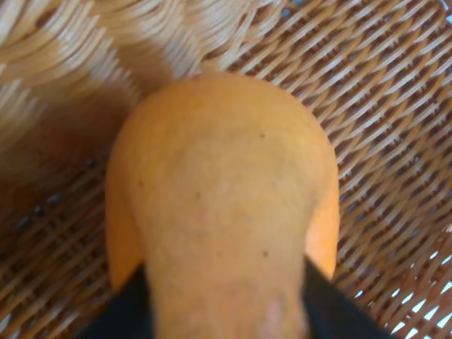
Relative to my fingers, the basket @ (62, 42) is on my left.
